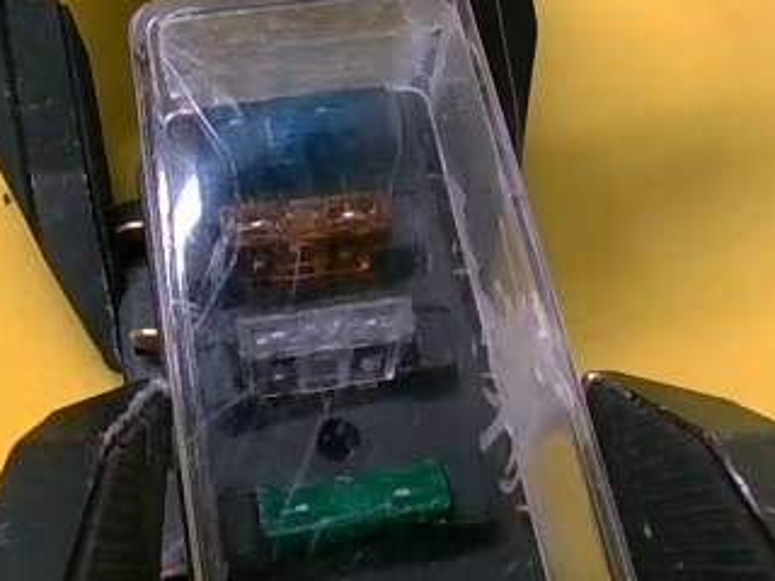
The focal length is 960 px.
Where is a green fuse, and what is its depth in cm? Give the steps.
Location: (400, 497)
Edge pixels: (259, 521), (448, 488)
Apparent span = sqrt((448 - 259)^2 + (521 - 488)^2) = 192 px
True span: about 1.9 cm
Depth = focal length * true span / apparent span = 960 * 1.9 / 192 = 9.5 cm
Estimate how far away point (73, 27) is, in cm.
12.6
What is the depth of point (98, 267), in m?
0.12
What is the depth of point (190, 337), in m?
0.10
